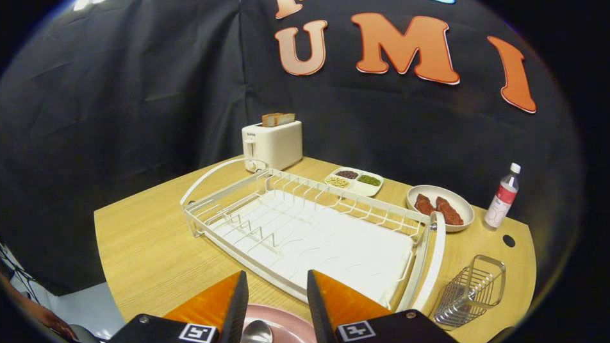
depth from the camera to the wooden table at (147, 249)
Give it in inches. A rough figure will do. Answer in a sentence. From where the picture was taken, the wooden table at (147, 249) is about 11 in away.
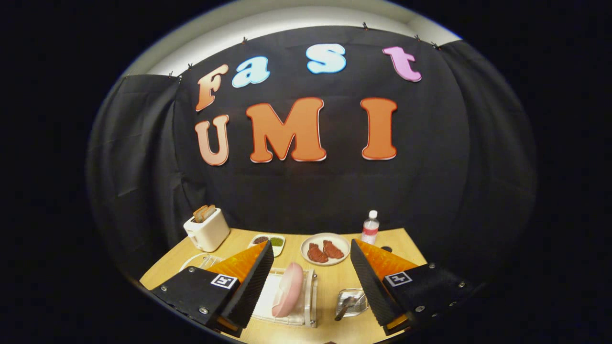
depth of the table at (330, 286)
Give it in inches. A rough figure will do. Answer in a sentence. From where the picture was taken, the table at (330, 286) is about 14 in away.
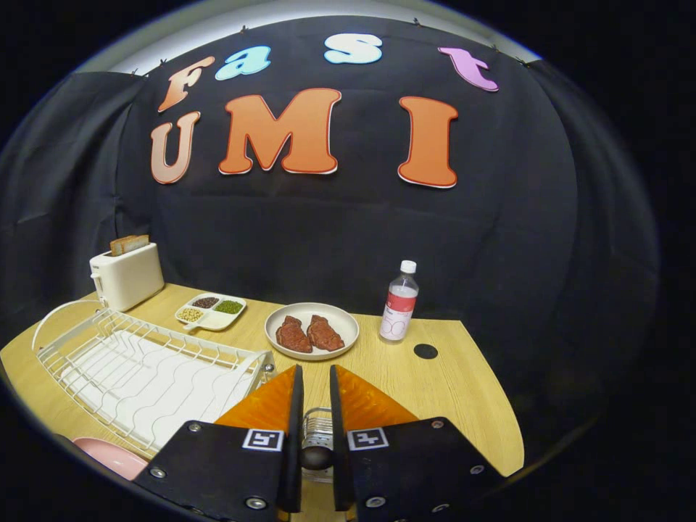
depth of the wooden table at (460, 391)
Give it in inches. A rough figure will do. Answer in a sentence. From where the picture was taken, the wooden table at (460, 391) is about 12 in away.
